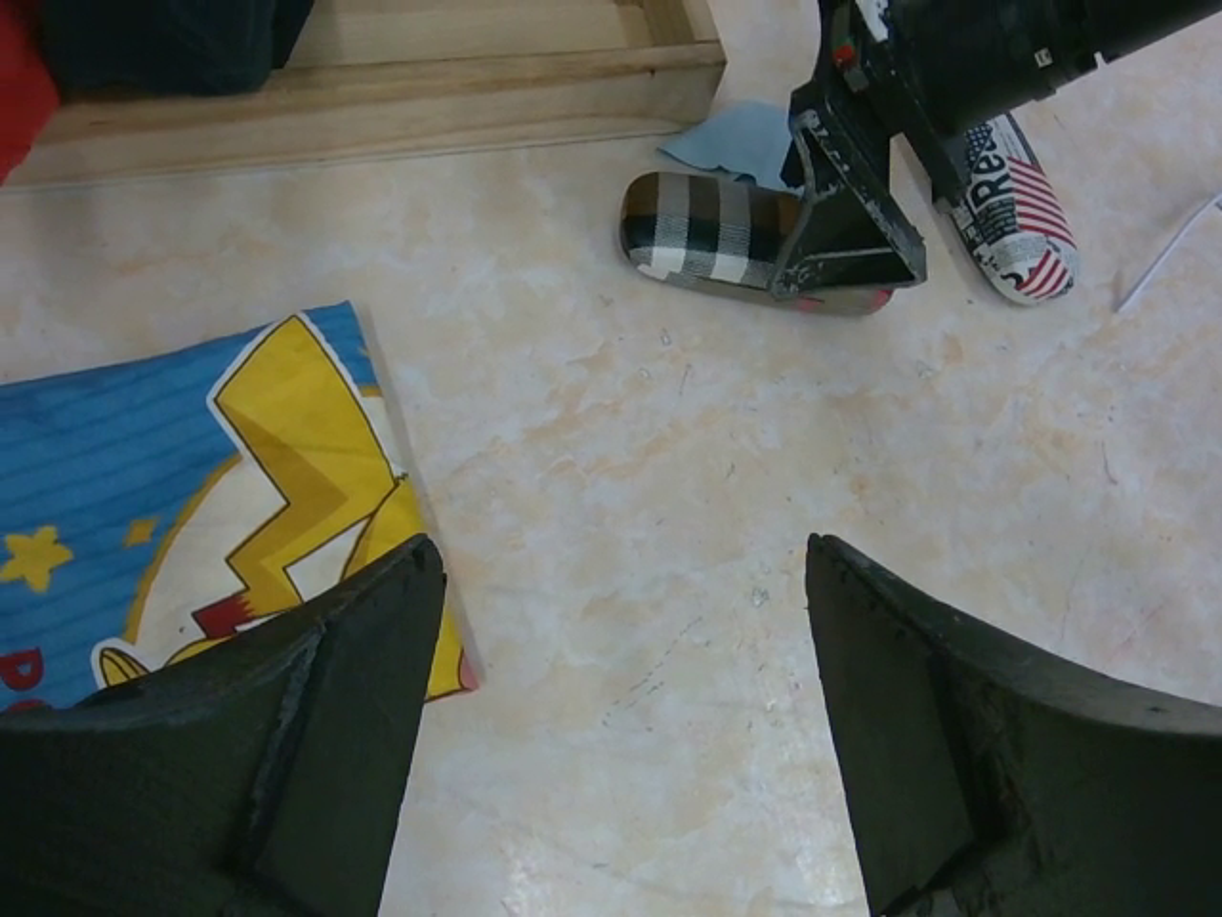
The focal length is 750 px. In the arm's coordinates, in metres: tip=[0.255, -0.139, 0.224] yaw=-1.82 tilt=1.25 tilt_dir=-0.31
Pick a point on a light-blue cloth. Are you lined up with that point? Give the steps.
Light-blue cloth: at (739, 142)
Going straight down, the gripper lands at: (551, 667)
Error right in the picture ≈ 0.100 m
Error up in the picture ≈ 0.303 m
Picture right, in the arm's axes = (cos(yaw), sin(yaw)) = (cos(-1.82), sin(-1.82)) = (-0.247, -0.969)
Picture up, in the arm's axes = (-sin(yaw), cos(yaw)) = (0.969, -0.247)
Move = error right · picture right + error up · picture up = 0.100 · (-0.247, -0.969) + 0.303 · (0.969, -0.247) = (0.269, -0.172) m
New position = tip + move = (0.255, -0.139) + (0.269, -0.172) = (0.524, -0.311) m
Distance to move = √(0.269² + (-0.172)²) = 0.319 m
Lined up (within 0.02 m)? 0.319 ≥ 0.02, so no
